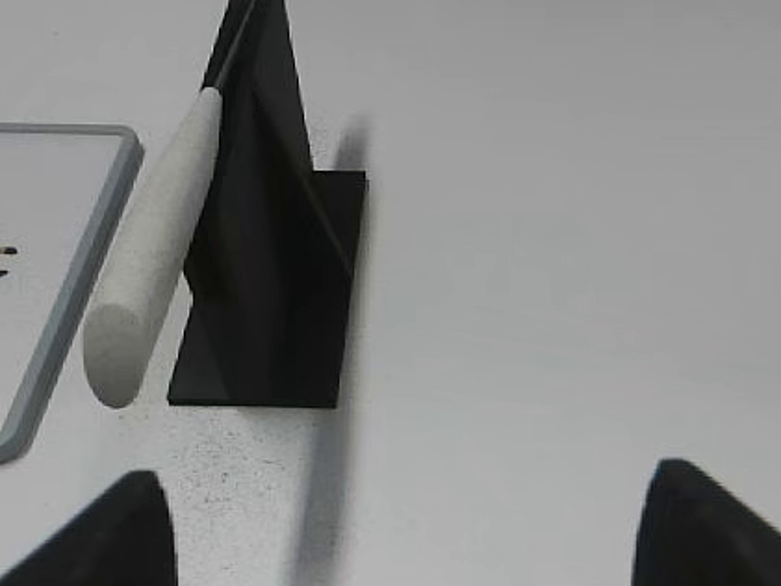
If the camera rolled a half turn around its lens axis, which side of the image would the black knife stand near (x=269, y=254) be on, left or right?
right
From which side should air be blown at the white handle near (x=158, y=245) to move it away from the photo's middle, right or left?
right
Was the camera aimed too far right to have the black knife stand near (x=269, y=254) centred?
yes
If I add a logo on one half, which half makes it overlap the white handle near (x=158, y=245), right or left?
left
